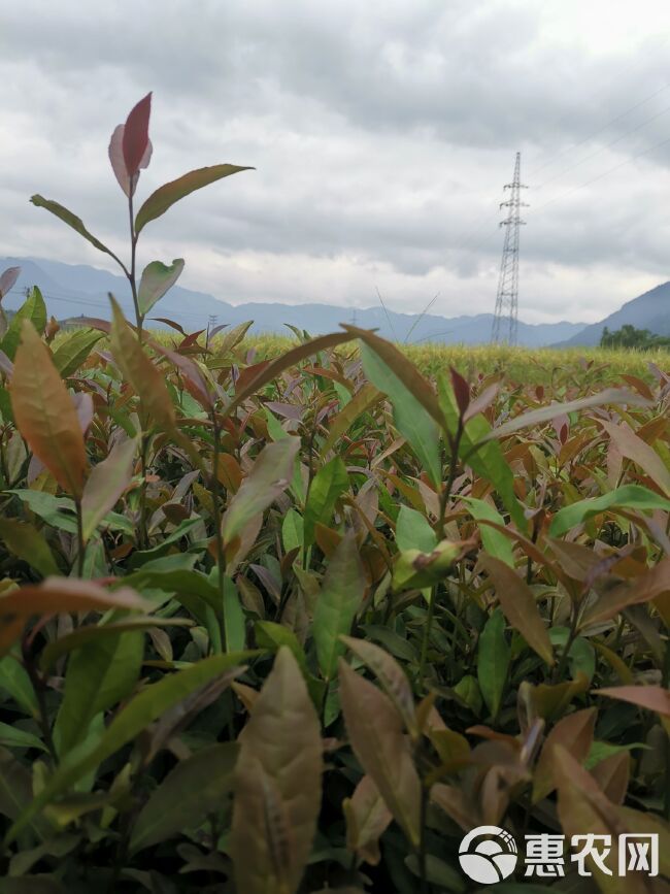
Prompt: From where this photo was taken, how far away is the surface at <386, 720>? Reply in plain English.
Response: About 26.3 centimetres from the camera.

Prompt: Is the red leaf at <136, 135> more in the foreground than the green leaf at <127, 728>?
Response: no

Prompt: how far away is the plant stem at <218, 511> from the camera in this shot
Reply in plain English.
Response: Roughly 32.4 centimetres from the viewpoint.

Prompt: What's the camera depth reading for the surface at <341, 569>? Reply in plain English.
Response: Roughly 32.9 centimetres.

Prompt: Is the surface at <216, 765> more distant from the camera than 10 centimetres?
Response: yes

Prompt: what is distance of the surface at <377, 729> to the camera
Reply in plain English.
Response: The depth is 26.2 centimetres.

